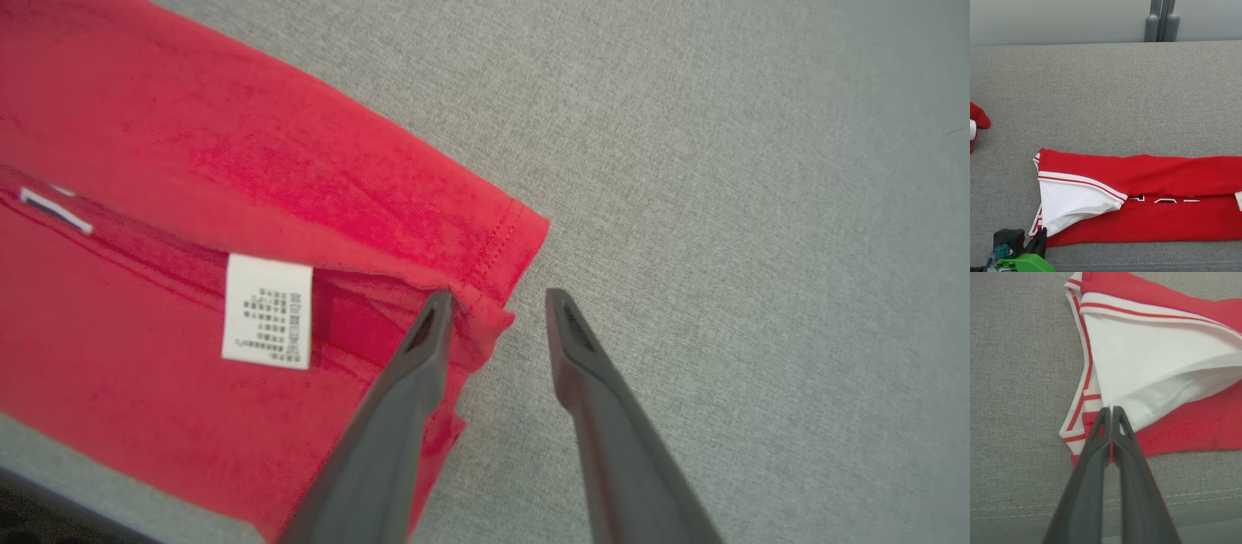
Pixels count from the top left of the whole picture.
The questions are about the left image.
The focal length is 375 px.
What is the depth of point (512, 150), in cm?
15.8
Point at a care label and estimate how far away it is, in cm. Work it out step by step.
Position in the image: (266, 309)
Edge pixels: (265, 364), (272, 260)
Size in the image = √((272 - 265)² + (364 - 260)²) = 104 px
True size ≈ 3.6 cm
Distance = focal length · true size / size in the image = 375 · 3.6 / 104 = 13.0 cm
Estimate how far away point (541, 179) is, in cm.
15.9
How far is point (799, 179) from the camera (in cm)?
19.7
